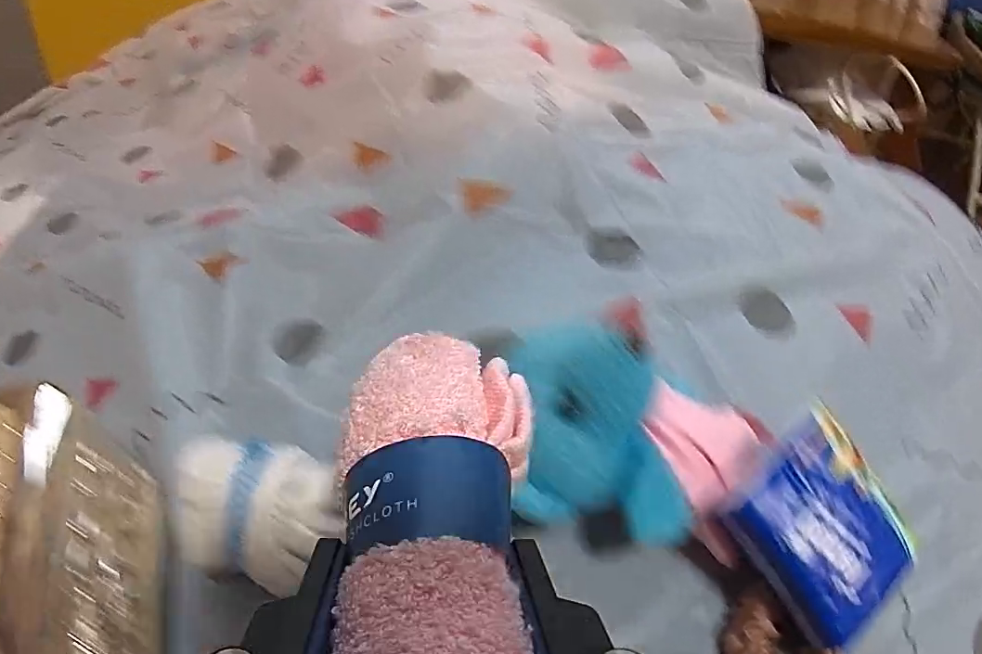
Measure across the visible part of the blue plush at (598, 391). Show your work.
Actual span ≈ 6.4 cm
Edge pixels: (597, 323), (602, 509)
Span in pixels = √((602 − 597)² + (509 − 323)²) = 186 px
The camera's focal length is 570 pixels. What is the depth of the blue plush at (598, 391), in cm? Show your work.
Depth = focal length × actual span / span in pixels = 570 × 6.4 / 186 = 19.6 cm
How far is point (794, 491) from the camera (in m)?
0.158
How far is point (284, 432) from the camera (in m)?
0.257
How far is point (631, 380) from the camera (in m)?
0.179
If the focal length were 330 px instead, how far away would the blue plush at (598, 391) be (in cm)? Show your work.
Depth = focal length × actual span / span in pixels = 330 × 6.4 / 186 = 11.4 cm
